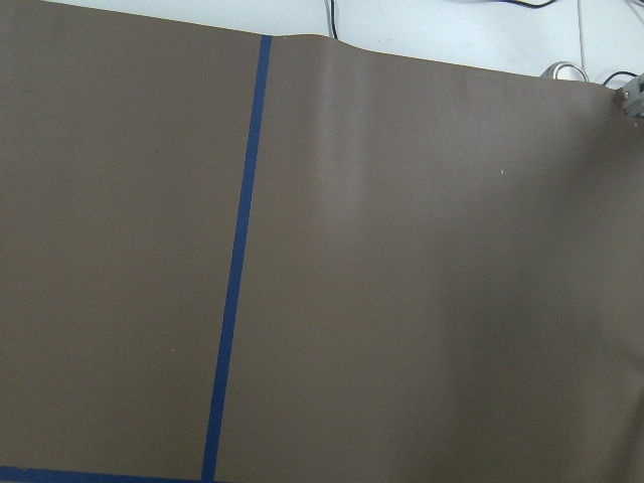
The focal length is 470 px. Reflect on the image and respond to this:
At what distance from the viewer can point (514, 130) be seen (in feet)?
1.510

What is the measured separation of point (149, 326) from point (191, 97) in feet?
0.683

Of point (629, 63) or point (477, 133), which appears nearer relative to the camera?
point (477, 133)

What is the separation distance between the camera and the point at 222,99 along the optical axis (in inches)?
16.94

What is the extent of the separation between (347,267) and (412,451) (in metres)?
0.160

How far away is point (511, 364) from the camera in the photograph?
40.7 cm

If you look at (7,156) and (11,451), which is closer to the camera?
(11,451)

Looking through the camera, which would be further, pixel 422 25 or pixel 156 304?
pixel 422 25

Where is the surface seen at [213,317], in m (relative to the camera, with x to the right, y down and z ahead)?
(-0.089, 0.061, 0.385)

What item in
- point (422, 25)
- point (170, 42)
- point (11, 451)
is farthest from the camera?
point (422, 25)

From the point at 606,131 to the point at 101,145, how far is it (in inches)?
19.12

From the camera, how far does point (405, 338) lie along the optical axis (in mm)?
401

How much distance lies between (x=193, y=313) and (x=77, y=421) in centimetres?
11.6

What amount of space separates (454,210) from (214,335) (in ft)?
0.791

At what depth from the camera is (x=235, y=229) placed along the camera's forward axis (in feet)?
1.324

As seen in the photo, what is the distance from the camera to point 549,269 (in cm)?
43.2

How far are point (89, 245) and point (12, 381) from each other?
0.386ft

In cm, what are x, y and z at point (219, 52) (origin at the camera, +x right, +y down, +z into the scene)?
(-9.6, -18.0, 44.1)

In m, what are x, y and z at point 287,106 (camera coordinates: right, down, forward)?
(-0.032, -0.128, 0.436)

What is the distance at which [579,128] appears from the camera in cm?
46.9

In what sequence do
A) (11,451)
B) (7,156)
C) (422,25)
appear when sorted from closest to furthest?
(11,451), (7,156), (422,25)

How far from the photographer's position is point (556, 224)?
44.3 cm

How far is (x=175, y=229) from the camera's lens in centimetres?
39.7
